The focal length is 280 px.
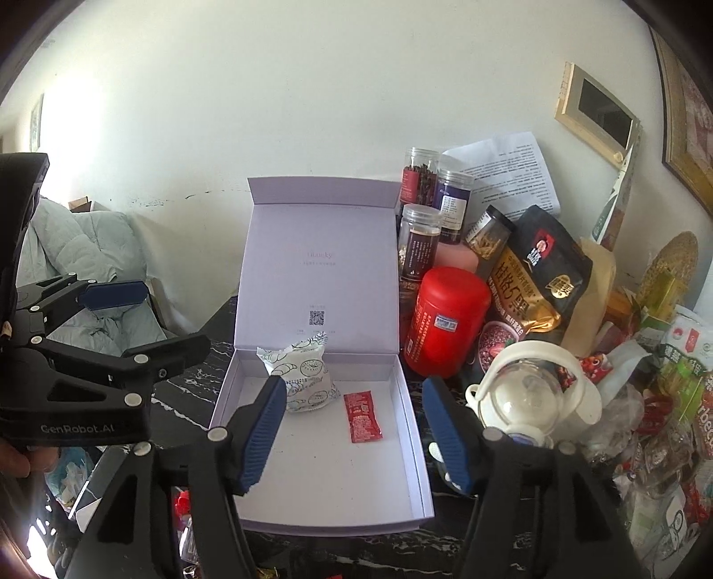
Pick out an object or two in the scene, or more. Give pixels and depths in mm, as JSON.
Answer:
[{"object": "small red sachet", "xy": [362, 417], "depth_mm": 332}, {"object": "red canister", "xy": [446, 323], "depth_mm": 342}, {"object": "open lavender box", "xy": [412, 423], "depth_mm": 283}, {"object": "white patterned snack packet", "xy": [303, 379], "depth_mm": 308}, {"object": "white kettle", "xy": [530, 397], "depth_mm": 182}, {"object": "black oat bag", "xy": [542, 276], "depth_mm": 286}]

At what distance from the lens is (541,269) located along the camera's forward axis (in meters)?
0.29

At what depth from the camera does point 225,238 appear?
616 mm

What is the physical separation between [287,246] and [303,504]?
13.21 inches

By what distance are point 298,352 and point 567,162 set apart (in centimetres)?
58.8

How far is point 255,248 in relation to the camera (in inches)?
14.80

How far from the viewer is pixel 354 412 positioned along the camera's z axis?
1.107 feet

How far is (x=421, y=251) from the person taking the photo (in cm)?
37.1

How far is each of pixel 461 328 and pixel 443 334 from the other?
2.6 centimetres

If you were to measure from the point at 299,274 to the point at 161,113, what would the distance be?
2.069 feet

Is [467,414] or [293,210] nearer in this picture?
[467,414]

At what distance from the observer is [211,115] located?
1.450 ft

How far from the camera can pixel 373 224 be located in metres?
0.40

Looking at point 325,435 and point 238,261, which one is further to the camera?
point 238,261

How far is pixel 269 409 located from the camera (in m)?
0.09

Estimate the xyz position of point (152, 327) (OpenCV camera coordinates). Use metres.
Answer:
(-0.653, 0.062, 0.713)

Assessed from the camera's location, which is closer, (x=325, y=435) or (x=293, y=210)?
(x=325, y=435)

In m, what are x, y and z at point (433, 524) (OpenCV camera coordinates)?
(0.087, 0.238, 0.222)
